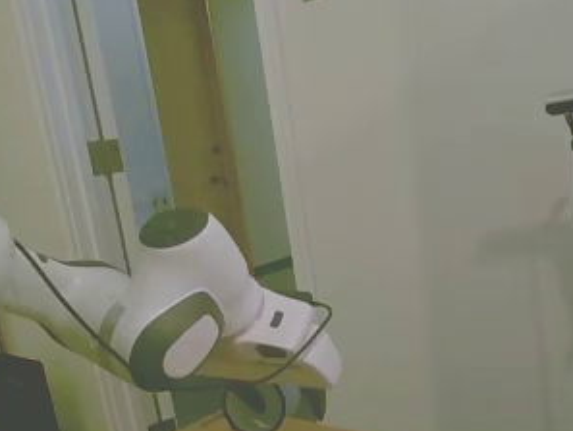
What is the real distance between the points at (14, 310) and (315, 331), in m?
0.30
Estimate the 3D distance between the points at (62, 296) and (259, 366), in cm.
23.1
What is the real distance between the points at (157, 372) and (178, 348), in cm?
2.9
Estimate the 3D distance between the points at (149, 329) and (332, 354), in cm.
22.7
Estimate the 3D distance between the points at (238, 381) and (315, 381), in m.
0.12
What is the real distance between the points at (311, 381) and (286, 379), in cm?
3.3
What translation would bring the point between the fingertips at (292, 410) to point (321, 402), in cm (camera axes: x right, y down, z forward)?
3.9, -1.5, -4.3
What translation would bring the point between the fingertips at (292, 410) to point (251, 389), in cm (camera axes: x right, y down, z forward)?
-5.0, -2.9, -1.8
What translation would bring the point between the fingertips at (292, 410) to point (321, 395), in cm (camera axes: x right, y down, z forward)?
3.9, -2.5, -4.9
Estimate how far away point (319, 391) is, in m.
0.92
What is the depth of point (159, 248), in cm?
70.4
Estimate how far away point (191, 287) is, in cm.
72.2
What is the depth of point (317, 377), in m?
0.85
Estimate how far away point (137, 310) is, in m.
0.70
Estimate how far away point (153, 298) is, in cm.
70.4
